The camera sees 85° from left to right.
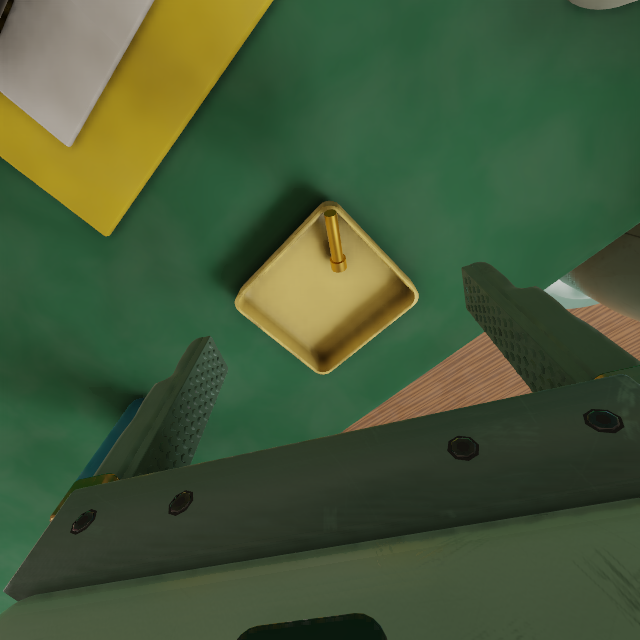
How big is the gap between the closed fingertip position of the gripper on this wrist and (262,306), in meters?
0.094

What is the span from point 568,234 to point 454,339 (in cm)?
9.4

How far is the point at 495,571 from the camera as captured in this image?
40mm

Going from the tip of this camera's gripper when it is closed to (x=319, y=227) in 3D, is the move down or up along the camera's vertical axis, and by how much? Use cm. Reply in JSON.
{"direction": "up", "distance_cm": 5.7}

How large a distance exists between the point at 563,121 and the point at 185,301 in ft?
0.806

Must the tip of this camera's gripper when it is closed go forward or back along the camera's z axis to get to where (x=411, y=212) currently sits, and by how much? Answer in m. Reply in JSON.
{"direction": "forward", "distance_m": 0.054}

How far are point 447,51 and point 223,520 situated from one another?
214 mm

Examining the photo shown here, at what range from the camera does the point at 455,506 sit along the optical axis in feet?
0.158

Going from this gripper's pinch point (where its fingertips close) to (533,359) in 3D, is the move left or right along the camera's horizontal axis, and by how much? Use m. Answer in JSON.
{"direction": "right", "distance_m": 0.052}

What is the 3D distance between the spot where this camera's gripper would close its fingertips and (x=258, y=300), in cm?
9.4

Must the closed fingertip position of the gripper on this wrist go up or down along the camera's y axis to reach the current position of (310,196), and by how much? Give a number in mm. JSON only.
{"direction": "up", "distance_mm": 73}

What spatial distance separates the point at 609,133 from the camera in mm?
186

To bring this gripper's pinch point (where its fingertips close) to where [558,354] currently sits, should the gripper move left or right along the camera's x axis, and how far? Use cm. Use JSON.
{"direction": "right", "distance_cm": 5.1}

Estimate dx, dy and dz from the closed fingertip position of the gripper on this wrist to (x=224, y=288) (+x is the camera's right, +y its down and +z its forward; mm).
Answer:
(-71, -22, 79)

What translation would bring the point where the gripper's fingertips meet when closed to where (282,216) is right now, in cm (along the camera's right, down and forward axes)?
(-2.9, -6.3, 5.6)

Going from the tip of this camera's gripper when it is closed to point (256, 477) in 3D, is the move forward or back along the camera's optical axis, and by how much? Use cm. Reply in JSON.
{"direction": "back", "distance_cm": 9.0}

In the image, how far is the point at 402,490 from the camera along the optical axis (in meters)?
0.052

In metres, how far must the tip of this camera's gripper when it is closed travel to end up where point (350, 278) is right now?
0.078

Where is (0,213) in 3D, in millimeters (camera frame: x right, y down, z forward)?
(-193, -64, 209)

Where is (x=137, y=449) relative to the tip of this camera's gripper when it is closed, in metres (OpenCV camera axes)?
(-0.060, 0.037, -0.052)
